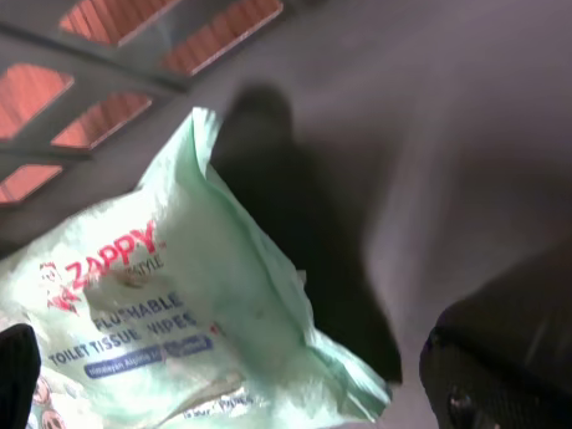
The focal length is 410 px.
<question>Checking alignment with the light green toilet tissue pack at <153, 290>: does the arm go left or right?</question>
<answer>left</answer>
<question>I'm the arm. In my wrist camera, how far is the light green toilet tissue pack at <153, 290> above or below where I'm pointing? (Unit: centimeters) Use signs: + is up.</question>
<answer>1.0</answer>
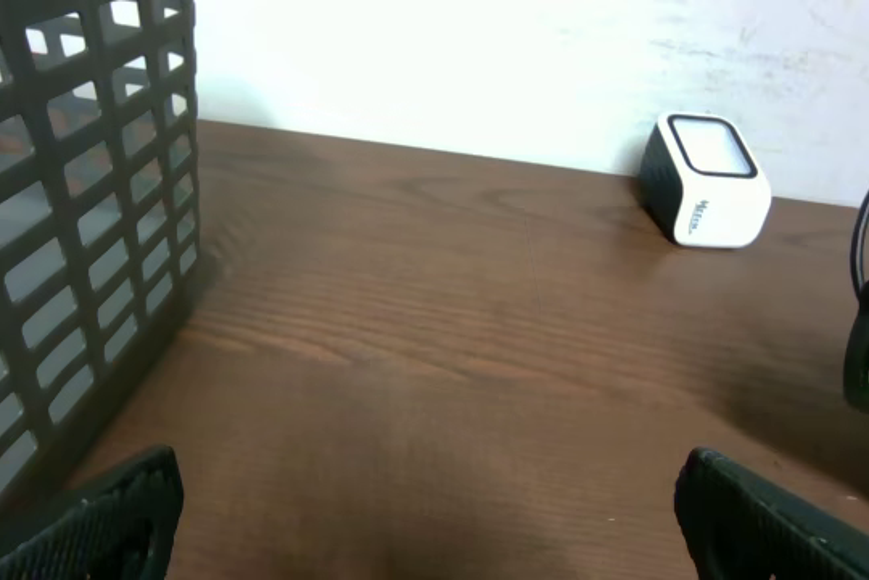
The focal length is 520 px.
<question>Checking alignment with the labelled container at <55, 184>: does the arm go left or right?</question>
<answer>left</answer>
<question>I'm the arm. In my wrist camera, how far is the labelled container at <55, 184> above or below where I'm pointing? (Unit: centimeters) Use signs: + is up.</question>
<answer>2.5</answer>
